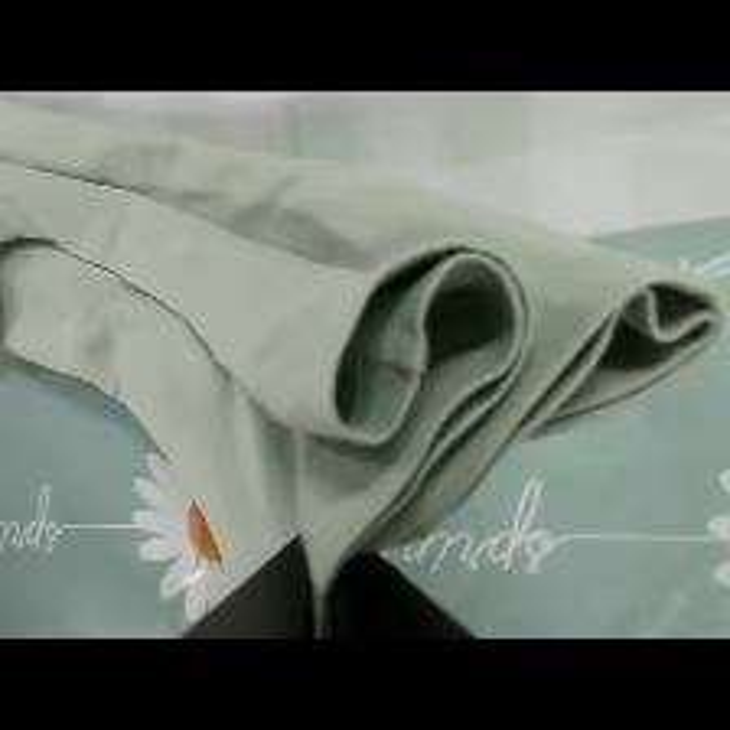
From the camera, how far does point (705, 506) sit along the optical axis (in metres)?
0.32

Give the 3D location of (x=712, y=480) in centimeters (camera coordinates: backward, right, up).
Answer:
(-31.5, 16.6, -3.2)

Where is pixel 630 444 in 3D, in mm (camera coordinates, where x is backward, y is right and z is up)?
(-329, 138, -17)

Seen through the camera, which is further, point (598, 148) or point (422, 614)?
point (598, 148)

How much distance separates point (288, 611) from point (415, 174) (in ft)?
0.88

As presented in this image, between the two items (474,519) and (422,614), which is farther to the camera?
(474,519)

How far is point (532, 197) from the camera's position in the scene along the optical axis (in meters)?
0.34

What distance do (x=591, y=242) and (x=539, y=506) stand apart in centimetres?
12.2

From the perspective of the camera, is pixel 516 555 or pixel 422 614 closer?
pixel 422 614

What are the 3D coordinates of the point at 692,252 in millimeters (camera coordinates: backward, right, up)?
(-309, 155, 63)

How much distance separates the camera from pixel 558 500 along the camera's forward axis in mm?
345

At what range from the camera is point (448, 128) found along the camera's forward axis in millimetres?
347

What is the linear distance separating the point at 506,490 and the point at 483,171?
0.15 m

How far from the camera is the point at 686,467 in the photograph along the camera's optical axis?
32.0 cm

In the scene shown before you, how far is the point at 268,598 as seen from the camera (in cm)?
14.8

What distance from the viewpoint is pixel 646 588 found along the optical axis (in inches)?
13.03

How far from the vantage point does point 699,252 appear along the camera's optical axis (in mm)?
307

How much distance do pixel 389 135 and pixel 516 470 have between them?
17.2cm

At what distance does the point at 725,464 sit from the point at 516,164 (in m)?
0.16

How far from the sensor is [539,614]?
13.91 inches

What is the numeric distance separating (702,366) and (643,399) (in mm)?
26
